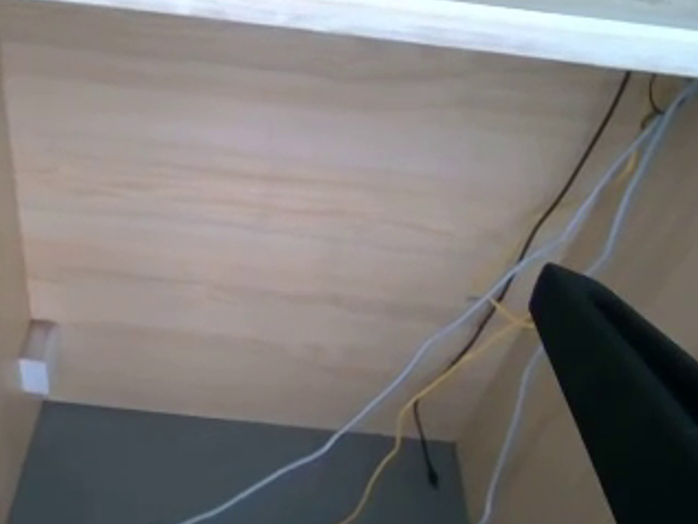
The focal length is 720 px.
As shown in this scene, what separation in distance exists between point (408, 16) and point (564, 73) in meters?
0.612

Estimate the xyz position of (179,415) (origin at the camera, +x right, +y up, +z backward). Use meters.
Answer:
(-0.276, -0.253, -1.172)

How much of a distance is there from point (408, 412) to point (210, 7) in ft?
3.286

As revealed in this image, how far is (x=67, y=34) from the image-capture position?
0.738m

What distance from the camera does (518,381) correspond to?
1.090 metres

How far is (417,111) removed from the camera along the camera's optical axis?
85.5 centimetres

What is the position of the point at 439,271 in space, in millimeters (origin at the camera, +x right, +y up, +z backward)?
(116, -16, -1022)

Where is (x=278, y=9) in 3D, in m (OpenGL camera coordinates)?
(-0.026, 0.092, -0.277)

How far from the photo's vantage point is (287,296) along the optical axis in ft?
3.354

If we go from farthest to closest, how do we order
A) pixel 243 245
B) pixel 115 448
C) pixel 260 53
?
pixel 115 448, pixel 243 245, pixel 260 53

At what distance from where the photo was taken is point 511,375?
43.55 inches

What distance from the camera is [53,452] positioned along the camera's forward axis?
3.506 feet

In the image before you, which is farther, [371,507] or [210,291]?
[371,507]

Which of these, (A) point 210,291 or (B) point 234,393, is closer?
(A) point 210,291

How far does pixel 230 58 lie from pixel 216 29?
32 millimetres

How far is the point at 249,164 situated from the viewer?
872mm

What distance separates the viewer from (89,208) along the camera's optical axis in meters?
0.884

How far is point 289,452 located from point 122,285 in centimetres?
40.1

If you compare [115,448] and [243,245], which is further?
[115,448]

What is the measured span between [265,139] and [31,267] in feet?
1.206

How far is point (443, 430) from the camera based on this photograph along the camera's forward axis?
4.083 feet

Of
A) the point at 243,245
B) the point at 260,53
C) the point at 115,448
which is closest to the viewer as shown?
the point at 260,53

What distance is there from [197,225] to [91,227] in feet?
0.447
